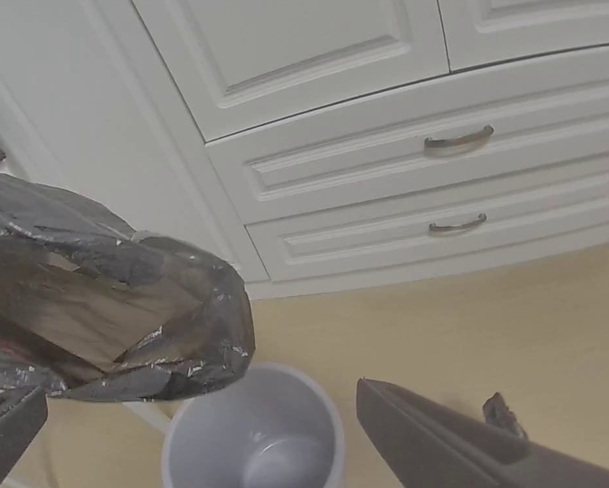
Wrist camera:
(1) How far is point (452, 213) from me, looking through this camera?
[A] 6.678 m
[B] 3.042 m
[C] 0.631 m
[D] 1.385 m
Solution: [C]
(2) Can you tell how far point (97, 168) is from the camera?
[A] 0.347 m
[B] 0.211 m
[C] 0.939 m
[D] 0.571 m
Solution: [D]
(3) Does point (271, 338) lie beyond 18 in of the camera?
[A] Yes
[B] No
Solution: [A]
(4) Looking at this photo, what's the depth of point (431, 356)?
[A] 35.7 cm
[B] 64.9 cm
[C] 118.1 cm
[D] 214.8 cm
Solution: [B]
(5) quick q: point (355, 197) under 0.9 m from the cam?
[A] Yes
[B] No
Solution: [A]
